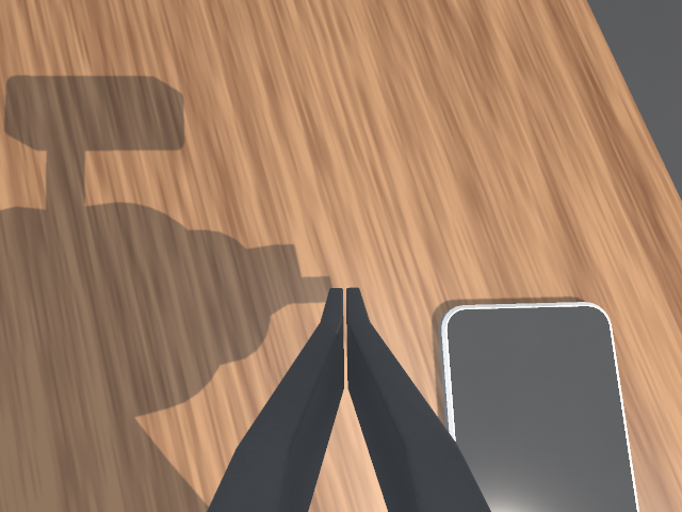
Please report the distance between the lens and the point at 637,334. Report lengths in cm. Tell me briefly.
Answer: 20.5cm from the camera.
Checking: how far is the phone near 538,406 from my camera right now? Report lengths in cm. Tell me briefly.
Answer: Maybe 18.8cm.
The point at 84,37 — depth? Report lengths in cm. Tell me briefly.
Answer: The depth is 22.2cm.
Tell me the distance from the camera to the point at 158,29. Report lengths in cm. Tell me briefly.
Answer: About 22.5cm.
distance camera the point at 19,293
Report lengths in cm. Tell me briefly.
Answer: Depth: 19.6cm.
